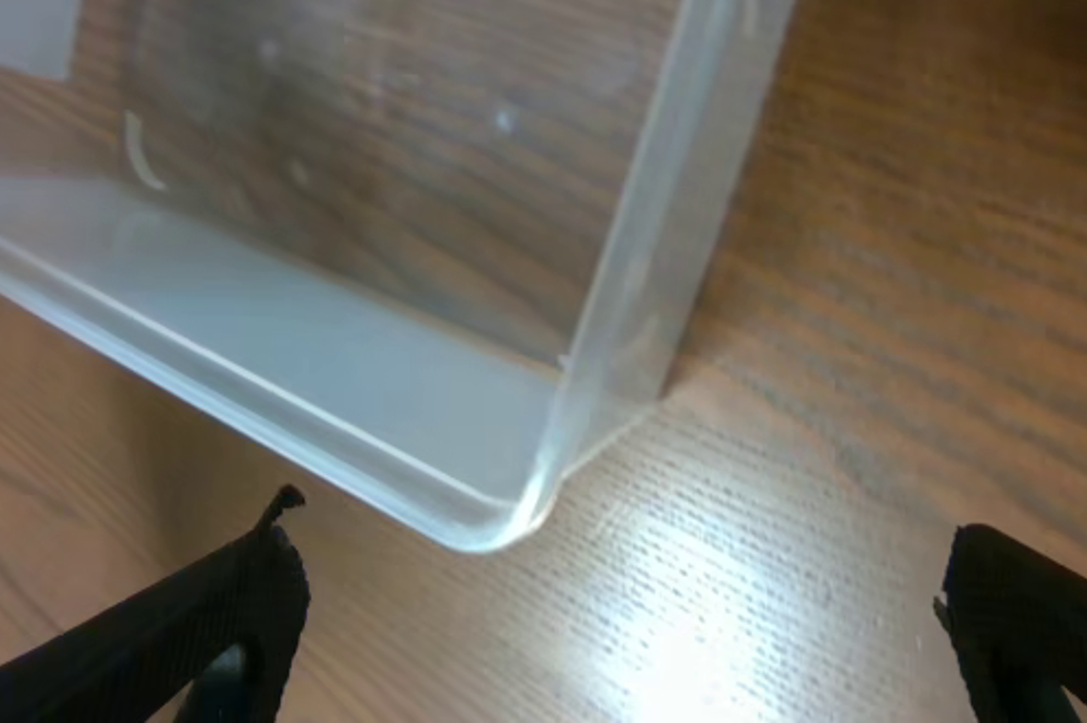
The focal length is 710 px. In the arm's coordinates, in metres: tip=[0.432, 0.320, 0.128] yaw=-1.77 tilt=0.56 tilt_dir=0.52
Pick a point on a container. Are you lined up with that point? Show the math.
Container: at (334, 163)
Spot straight below the gripper: (787, 430)
Error right in the picture ≈ -0.178 m
Error up in the picture ≈ 0.095 m
Picture right, in the arm's axes = (cos(yaw), sin(yaw)) = (cos(-1.77), sin(-1.77)) = (-0.198, -0.980)
Picture up, in the arm's axes = (-sin(yaw), cos(yaw)) = (0.980, -0.198)
Move = error right × picture right + error up × picture up = -0.178 × (-0.198, -0.980) + 0.095 × (0.980, -0.198) = (0.128, 0.156) m
Target = tip + move = (0.432, 0.320) + (0.128, 0.156) = (0.560, 0.476) m
Distance to move = √(0.128² + 0.156²) = 0.202 m
Lined up (within 0.02 m)? 0.202 ≥ 0.02, so no
